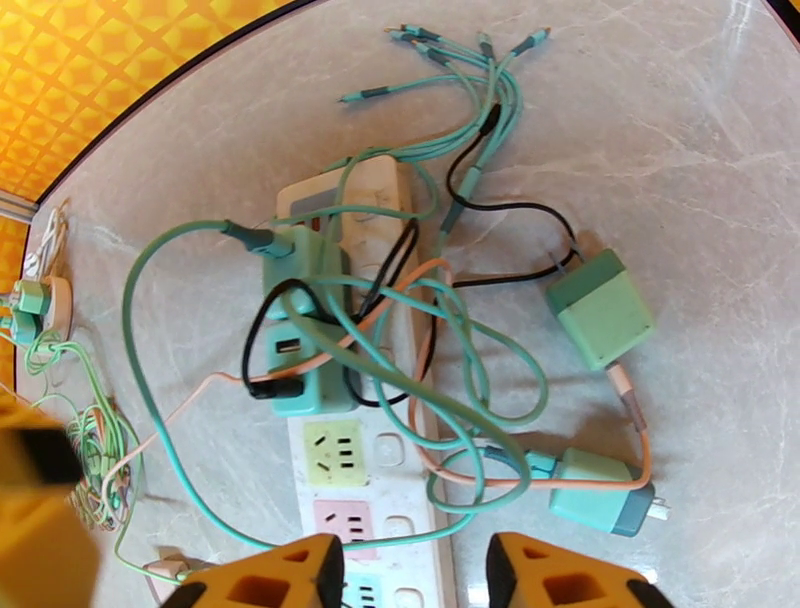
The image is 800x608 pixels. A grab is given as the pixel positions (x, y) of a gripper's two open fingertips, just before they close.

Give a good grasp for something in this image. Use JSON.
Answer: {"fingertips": [[212, 189], [224, 319]]}

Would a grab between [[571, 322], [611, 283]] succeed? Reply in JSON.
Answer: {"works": false, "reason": "too_narrow"}

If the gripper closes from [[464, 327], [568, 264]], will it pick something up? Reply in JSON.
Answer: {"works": false, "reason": "finger_hits_object"}

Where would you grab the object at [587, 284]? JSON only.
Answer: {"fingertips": [[546, 348], [645, 281]]}

